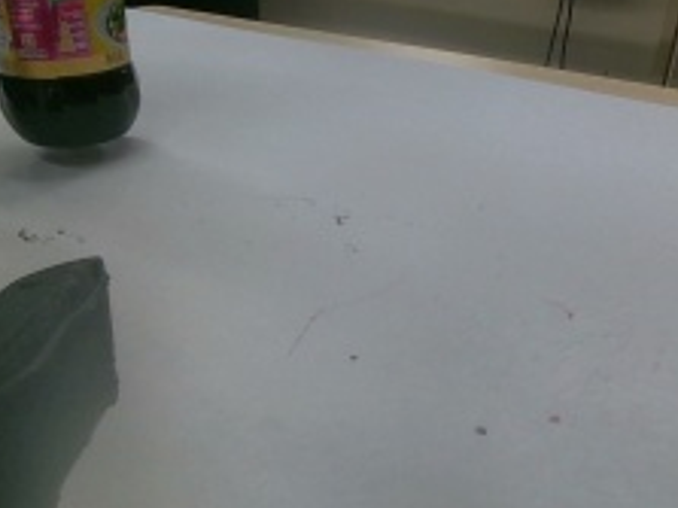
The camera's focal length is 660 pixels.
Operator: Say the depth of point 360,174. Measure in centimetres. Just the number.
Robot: 31.9
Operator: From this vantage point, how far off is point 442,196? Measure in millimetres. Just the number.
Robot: 301
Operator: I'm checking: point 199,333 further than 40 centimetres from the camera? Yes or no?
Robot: no
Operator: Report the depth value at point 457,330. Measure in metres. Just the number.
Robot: 0.220
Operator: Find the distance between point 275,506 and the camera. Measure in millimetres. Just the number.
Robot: 164
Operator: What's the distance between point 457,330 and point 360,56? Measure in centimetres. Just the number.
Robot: 32.4
